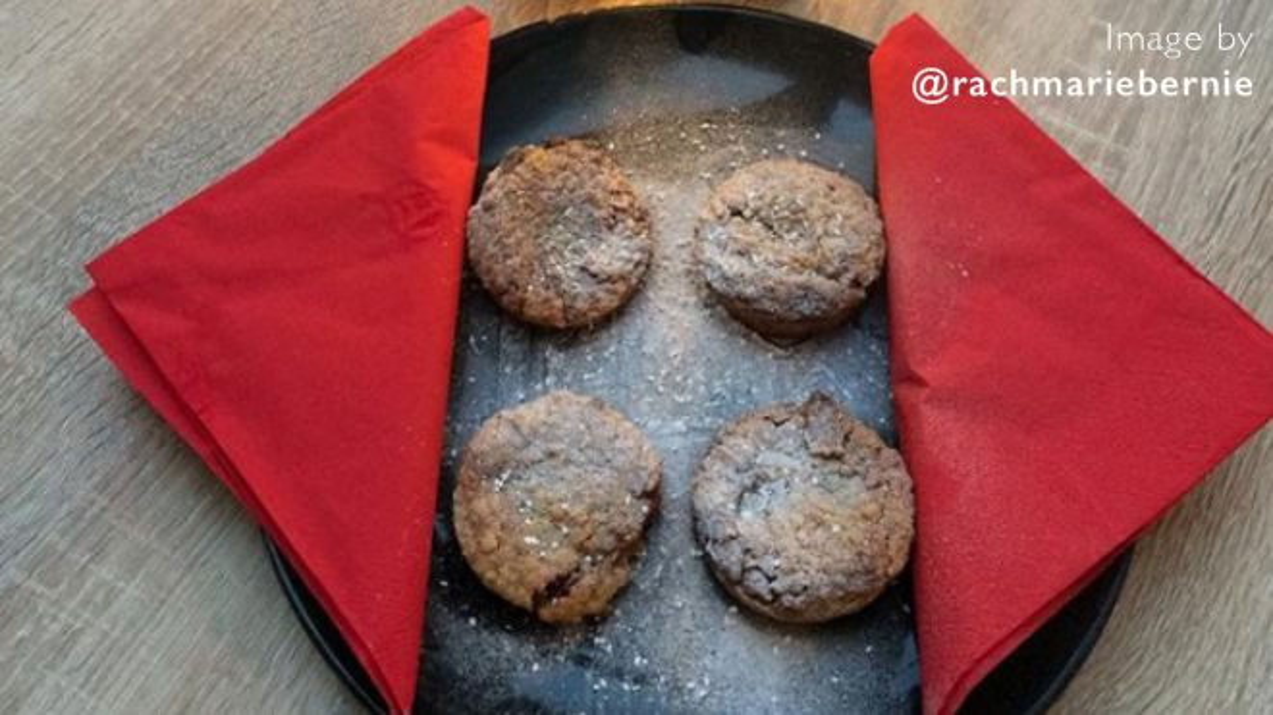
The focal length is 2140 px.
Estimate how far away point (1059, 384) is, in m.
0.663
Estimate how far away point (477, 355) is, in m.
0.697
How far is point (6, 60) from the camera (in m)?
0.738
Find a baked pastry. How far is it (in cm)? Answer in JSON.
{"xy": [556, 503], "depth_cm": 66.2}
